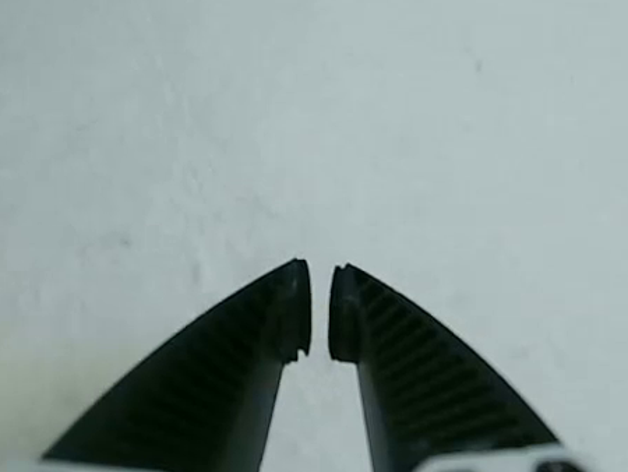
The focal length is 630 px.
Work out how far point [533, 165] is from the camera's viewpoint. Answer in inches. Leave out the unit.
11.1
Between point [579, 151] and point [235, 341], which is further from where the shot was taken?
point [579, 151]
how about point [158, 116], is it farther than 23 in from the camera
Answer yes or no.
No.
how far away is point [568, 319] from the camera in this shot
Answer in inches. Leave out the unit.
9.9
